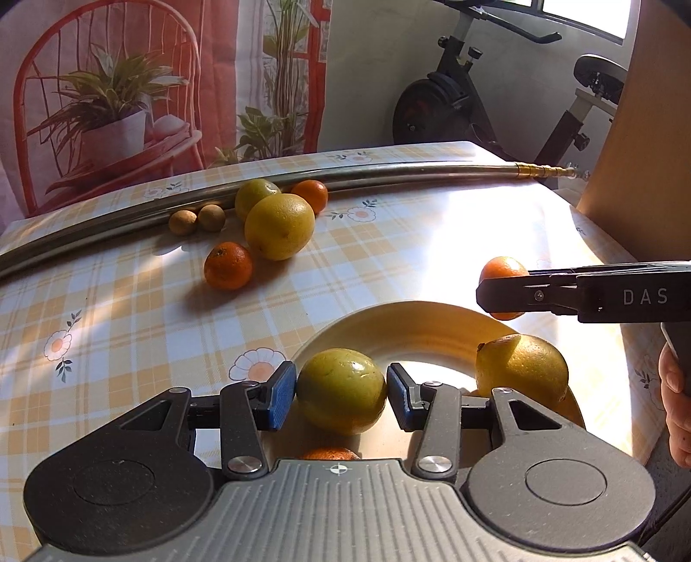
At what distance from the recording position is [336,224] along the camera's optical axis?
32.4 centimetres

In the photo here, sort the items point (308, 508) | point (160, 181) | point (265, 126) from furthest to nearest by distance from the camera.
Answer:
point (265, 126) > point (160, 181) > point (308, 508)

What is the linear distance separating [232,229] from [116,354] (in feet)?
0.537

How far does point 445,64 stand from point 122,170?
1.176 m

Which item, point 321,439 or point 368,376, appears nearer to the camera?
point 368,376

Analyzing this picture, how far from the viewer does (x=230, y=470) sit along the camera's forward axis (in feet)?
0.187

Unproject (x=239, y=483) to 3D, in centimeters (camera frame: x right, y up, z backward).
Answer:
(-2.0, -3.7, -5.3)

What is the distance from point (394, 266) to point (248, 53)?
698 mm

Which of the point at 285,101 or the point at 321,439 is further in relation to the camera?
the point at 285,101

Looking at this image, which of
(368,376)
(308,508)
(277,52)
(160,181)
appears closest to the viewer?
(308,508)

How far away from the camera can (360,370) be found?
137mm

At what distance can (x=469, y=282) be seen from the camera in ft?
0.917

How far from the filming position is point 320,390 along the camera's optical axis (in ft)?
0.435

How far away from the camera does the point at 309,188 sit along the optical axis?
314mm

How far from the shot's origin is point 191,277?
25.2 cm

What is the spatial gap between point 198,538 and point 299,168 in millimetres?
437

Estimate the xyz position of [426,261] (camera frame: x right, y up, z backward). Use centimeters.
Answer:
(8.1, 2.8, -29.4)

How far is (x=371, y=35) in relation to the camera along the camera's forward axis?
1108mm

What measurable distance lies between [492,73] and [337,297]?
1370mm

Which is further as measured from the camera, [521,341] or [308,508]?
[521,341]

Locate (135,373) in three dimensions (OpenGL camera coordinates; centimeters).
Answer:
(-13.8, -5.5, -18.3)

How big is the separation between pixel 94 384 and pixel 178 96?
613 mm

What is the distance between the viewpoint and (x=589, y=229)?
0.407 m
